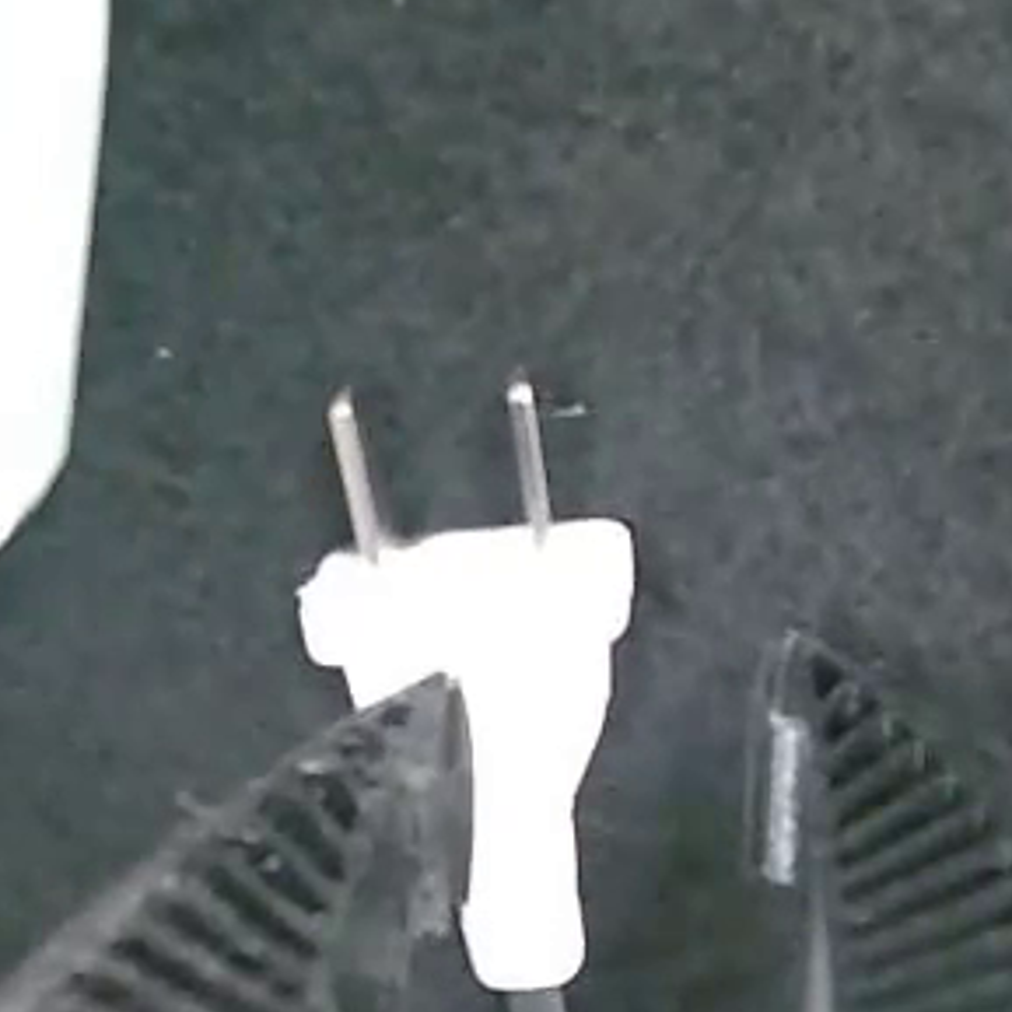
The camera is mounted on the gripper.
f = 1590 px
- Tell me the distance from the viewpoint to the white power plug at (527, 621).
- 4.8 inches
